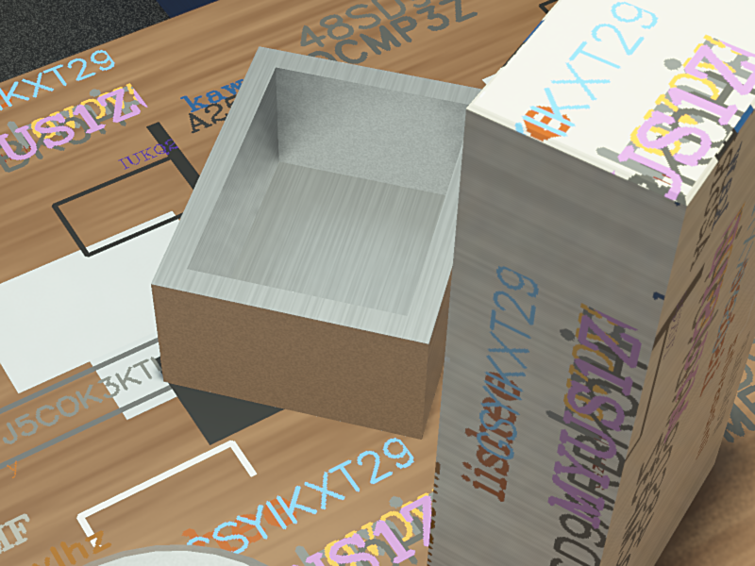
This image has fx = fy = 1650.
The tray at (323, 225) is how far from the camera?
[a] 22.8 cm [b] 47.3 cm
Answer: [b] 47.3 cm
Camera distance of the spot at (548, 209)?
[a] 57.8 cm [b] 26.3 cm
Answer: [b] 26.3 cm
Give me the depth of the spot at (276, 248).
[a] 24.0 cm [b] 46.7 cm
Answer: [b] 46.7 cm
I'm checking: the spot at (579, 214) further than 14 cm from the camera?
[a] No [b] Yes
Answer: [b] Yes
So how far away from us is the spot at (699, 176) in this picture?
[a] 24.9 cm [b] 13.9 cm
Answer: [a] 24.9 cm
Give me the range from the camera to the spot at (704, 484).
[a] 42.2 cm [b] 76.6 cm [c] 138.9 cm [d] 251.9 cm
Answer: [a] 42.2 cm
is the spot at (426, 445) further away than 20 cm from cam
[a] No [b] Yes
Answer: [b] Yes
